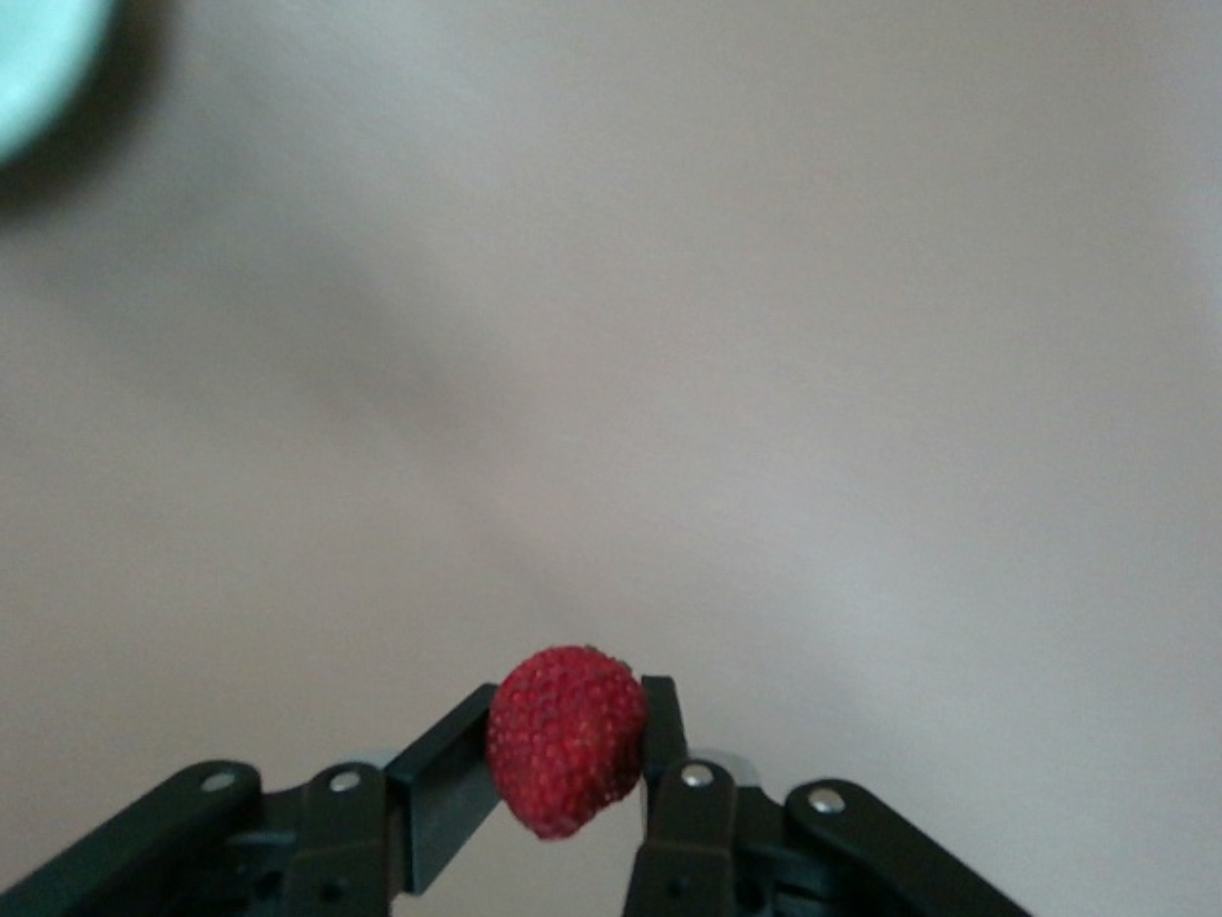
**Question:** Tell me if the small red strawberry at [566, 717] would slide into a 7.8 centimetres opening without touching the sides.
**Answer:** Yep.

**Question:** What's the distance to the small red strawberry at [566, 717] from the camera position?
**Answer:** 13.2 centimetres.

